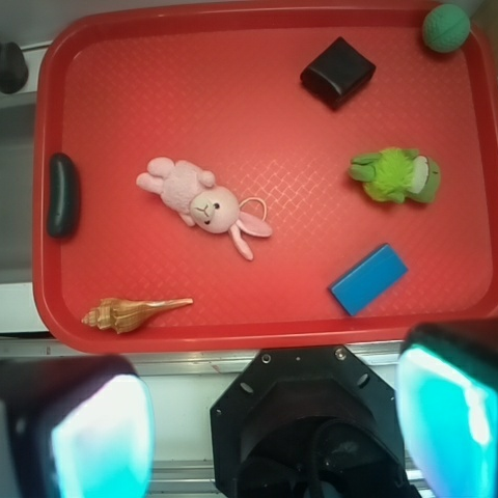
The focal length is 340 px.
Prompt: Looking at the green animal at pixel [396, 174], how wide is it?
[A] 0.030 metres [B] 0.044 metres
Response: [B] 0.044 metres

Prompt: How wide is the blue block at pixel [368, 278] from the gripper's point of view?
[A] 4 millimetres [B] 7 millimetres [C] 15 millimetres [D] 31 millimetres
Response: [D] 31 millimetres

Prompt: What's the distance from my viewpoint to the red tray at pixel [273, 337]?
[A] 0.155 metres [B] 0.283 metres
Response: [B] 0.283 metres

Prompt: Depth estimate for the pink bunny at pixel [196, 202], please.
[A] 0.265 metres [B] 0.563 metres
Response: [A] 0.265 metres

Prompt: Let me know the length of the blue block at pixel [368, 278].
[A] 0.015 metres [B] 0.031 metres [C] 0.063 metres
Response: [C] 0.063 metres

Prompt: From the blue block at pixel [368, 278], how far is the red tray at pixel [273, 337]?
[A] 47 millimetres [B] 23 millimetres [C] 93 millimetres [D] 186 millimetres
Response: [C] 93 millimetres

